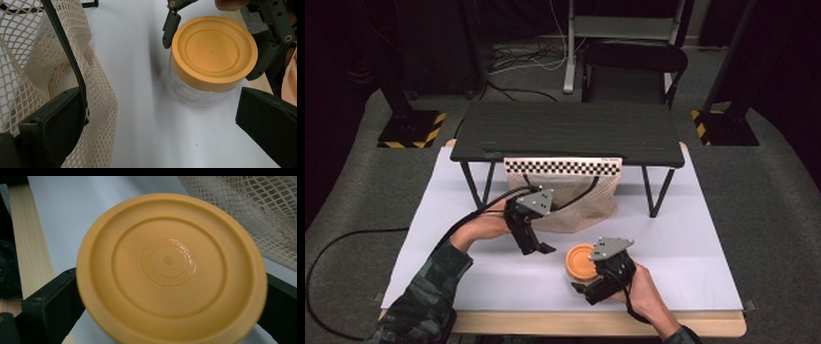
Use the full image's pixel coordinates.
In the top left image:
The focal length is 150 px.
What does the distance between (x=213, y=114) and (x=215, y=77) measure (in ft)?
0.299

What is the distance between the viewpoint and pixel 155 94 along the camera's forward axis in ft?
0.730

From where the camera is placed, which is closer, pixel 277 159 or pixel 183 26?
pixel 277 159

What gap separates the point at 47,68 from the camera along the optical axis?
0.223 metres

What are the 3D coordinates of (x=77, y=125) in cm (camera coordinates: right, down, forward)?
(-3.7, 2.2, 7.9)

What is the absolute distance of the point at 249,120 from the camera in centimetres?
8.2

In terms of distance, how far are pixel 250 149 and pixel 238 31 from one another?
0.463ft

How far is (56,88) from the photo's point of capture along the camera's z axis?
23.3 centimetres

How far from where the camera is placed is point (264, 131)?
73mm

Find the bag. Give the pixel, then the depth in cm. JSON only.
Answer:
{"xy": [39, 66], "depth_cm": 21.0}

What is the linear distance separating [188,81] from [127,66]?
0.127 meters

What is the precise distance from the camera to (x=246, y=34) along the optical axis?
0.145 m

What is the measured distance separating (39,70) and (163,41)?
179mm

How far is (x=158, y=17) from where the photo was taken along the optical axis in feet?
0.931

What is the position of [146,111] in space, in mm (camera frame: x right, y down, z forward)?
(-4, 38, 214)

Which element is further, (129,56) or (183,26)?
(129,56)

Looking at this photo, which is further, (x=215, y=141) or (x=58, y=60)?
(x=58, y=60)

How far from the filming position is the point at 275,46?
14.0 cm

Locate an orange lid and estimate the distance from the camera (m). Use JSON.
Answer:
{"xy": [213, 50], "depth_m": 0.149}
